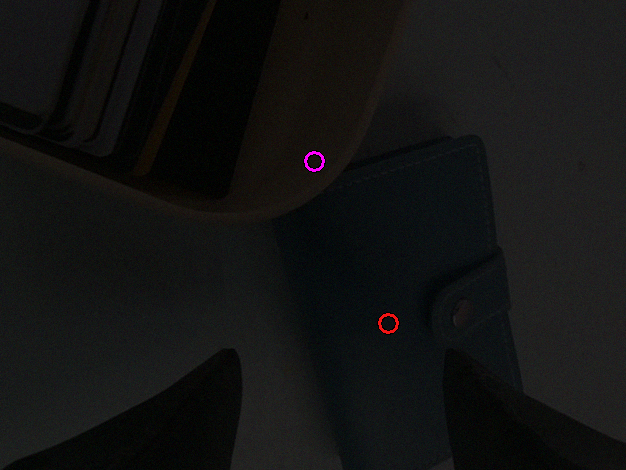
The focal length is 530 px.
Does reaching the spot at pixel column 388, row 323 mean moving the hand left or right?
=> right
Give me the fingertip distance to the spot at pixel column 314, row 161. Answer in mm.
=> 55mm
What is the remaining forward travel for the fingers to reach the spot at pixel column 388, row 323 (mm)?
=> 20mm
